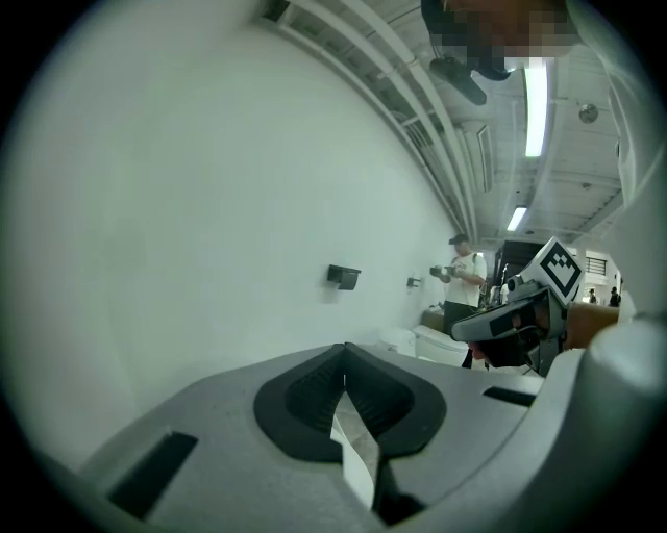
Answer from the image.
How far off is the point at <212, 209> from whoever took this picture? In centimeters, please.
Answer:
Roughly 49.6 cm.
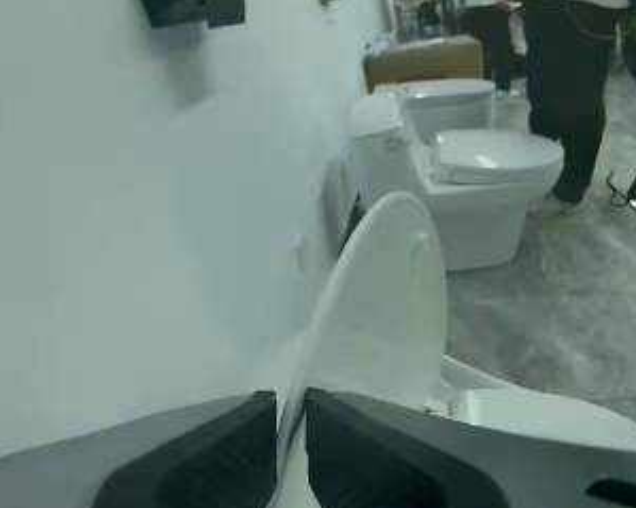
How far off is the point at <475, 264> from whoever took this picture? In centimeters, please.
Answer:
Roughly 122.3 cm.
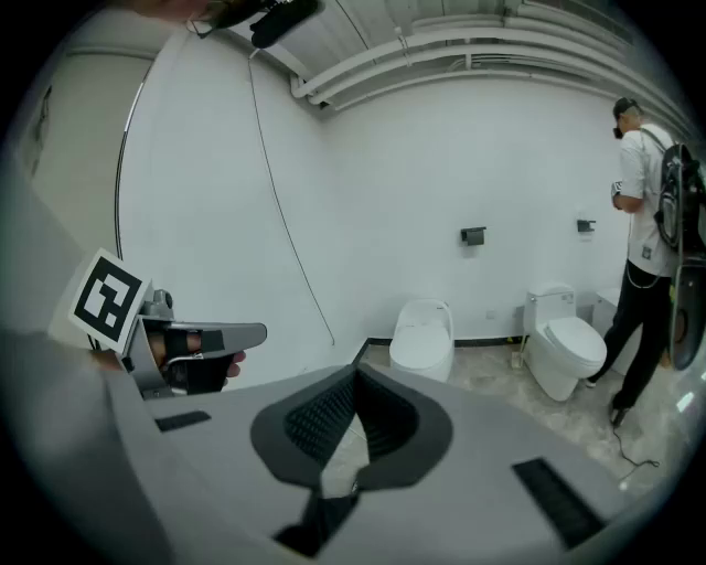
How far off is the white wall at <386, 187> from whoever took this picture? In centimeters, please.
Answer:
Roughly 131.7 cm.
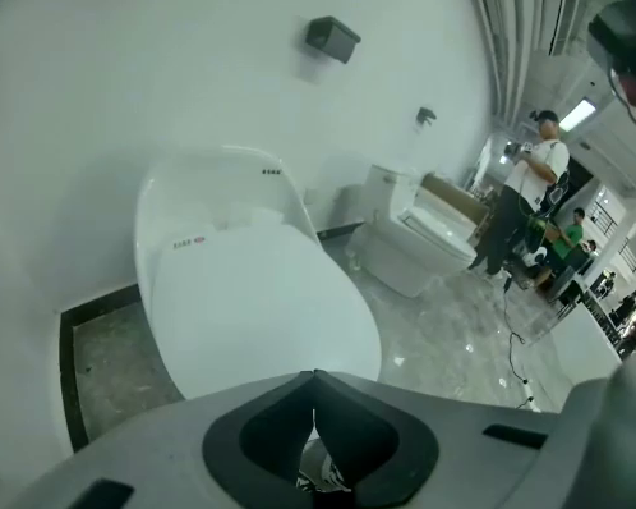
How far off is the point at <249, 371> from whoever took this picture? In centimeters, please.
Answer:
Roughly 22.2 cm.
